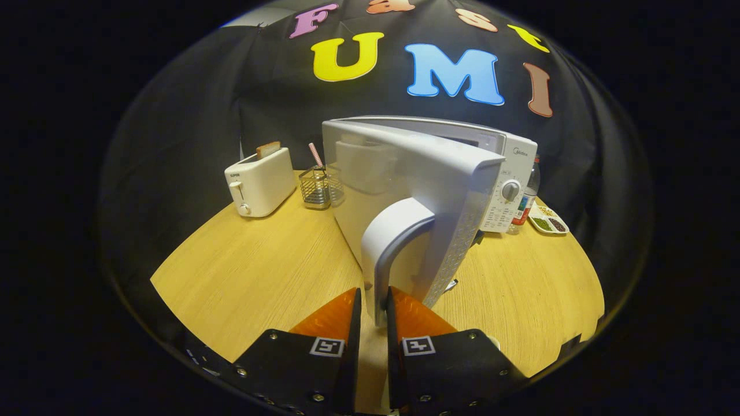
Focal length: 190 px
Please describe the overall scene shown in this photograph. A fisheye view shows a gripper with orange fingers at the handle of an open microwave door on a light wooden table. A toaster holding bread and a wire mesh holder stand to the left, while a bottle and a divided plate of food are on the right. Colourful letters are attached to the black fabric backdrop behind them.
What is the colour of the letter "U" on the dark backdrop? The letter "U" is yellow.
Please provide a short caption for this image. Gripper at an open microwave door
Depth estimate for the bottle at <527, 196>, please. Roughly 32 cm.
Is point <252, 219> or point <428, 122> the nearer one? Point <428, 122>.
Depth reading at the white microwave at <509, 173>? Roughly 28 cm.
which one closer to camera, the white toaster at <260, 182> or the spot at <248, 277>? The spot at <248, 277>.
